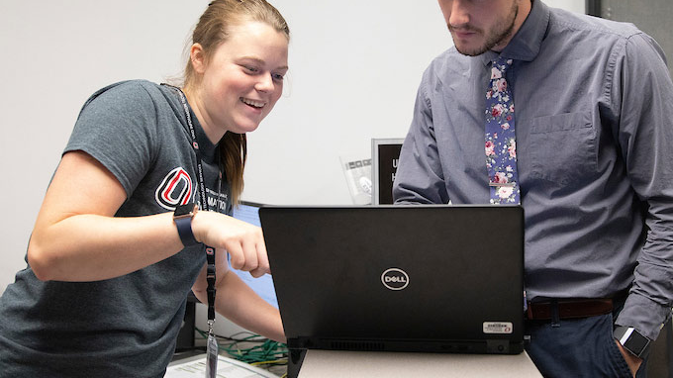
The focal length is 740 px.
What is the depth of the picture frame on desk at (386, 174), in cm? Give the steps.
Edges: (387, 138), (387, 205)
Physical size ≈ 20.2 cm
Size in the image = 205 - 138 = 67 px
Depth = focal length * physical size / size in the image = 740 * 20.2 / 67 = 223.1 cm
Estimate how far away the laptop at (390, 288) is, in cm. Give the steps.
Edges: (270, 274), (524, 274)
Physical size ≈ 33.5 cm
Size in the image = 524 - 270 = 254 px
Depth = focal length * physical size / size in the image = 740 * 33.5 / 254 = 97.6 cm
